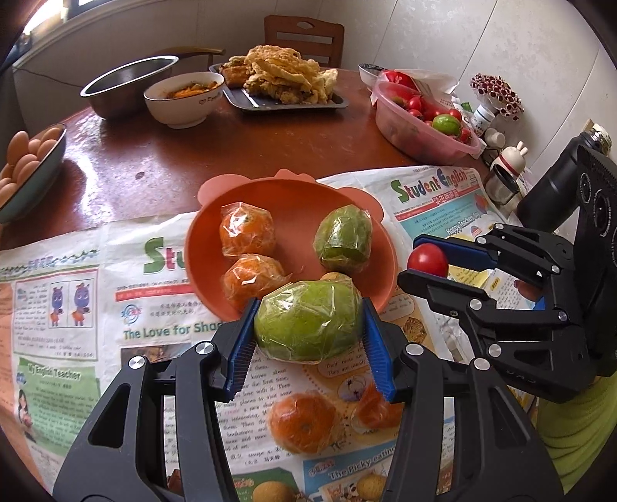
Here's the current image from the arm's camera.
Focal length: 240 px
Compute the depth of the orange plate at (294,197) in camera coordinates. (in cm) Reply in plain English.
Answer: 20.7 centimeters, roughly.
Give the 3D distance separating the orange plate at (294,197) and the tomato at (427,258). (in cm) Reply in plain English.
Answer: Estimated: 12.5 centimeters.
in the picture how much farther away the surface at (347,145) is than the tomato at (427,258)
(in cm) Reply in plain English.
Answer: 17.7 centimeters, approximately.
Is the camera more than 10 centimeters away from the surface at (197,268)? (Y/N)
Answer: Y
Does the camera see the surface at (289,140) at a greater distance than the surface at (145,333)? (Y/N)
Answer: Y
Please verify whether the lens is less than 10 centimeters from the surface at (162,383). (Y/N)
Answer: Y
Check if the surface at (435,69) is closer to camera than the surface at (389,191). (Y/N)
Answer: N
